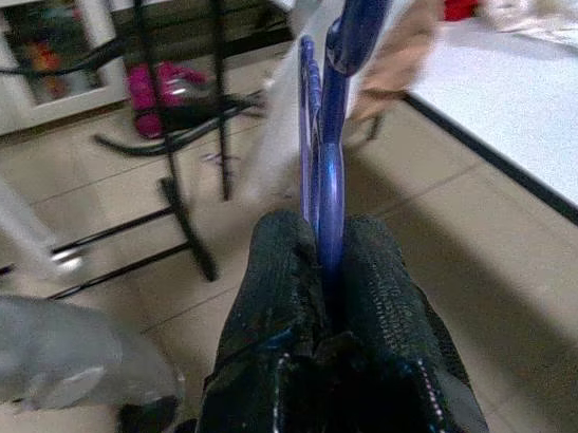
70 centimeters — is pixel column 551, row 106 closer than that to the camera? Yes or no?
Yes
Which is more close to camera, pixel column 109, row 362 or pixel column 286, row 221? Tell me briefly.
Should be pixel column 286, row 221.
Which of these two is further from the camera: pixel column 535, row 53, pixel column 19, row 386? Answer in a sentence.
I'd go with pixel column 535, row 53.
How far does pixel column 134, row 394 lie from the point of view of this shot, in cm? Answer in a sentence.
Its depth is about 56.9 centimeters.
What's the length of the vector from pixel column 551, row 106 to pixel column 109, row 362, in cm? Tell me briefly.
Roughly 55.4 centimeters.
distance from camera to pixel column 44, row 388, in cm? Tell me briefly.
Approximately 44.7 centimeters.
